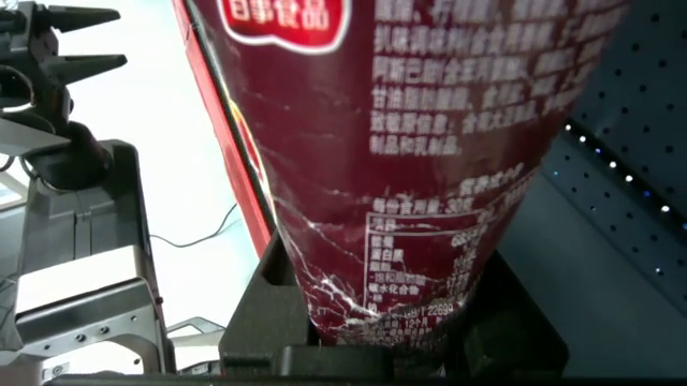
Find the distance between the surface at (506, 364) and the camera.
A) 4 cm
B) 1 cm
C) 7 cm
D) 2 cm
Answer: C
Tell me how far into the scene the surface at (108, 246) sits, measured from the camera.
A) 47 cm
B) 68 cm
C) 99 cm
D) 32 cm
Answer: A
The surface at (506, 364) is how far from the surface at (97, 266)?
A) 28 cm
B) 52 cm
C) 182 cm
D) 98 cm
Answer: B
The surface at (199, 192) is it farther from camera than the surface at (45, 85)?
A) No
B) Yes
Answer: B
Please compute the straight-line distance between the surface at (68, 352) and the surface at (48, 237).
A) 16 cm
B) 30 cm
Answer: A
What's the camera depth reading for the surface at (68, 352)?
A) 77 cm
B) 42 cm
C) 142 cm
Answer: B
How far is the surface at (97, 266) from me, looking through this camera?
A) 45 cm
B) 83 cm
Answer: A
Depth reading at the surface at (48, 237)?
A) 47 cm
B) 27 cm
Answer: A
